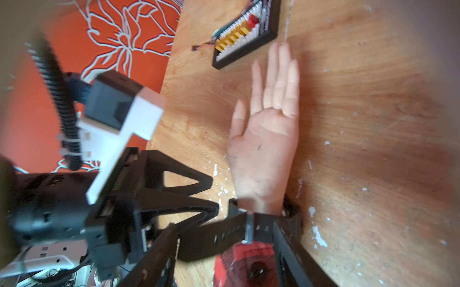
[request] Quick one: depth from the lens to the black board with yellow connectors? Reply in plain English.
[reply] Approximately 10.9 inches.
